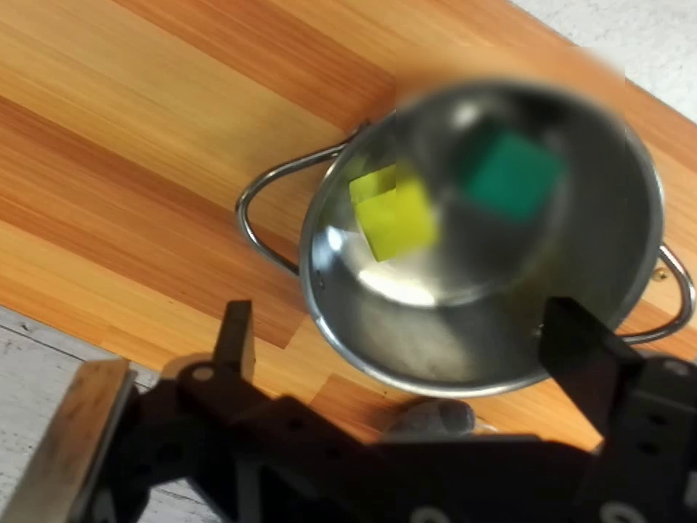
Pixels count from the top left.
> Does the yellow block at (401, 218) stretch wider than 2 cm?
yep
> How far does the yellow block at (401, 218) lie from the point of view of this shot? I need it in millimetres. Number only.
223
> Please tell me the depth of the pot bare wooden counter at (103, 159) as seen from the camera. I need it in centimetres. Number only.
25.1
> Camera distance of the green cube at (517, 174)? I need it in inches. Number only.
8.9
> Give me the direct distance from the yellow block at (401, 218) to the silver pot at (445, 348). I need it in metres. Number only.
0.059
